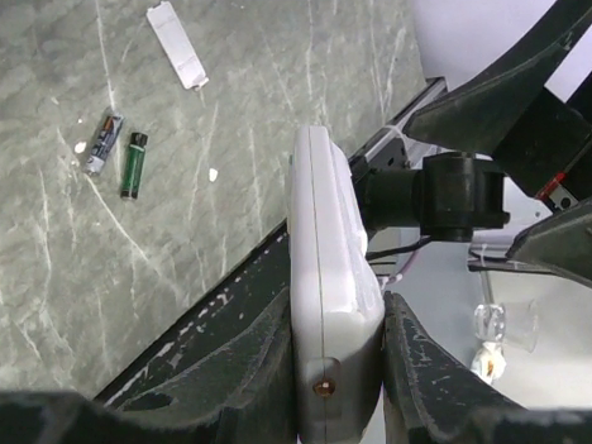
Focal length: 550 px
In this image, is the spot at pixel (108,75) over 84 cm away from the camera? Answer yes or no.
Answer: No
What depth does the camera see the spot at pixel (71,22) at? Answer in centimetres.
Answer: 33.9 cm
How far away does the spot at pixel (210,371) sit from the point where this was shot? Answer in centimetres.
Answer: 9.0 cm
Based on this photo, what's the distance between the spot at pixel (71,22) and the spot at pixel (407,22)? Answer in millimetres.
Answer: 473 mm
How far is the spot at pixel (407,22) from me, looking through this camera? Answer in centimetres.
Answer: 69.7 cm
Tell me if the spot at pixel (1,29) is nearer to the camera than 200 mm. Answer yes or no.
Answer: No
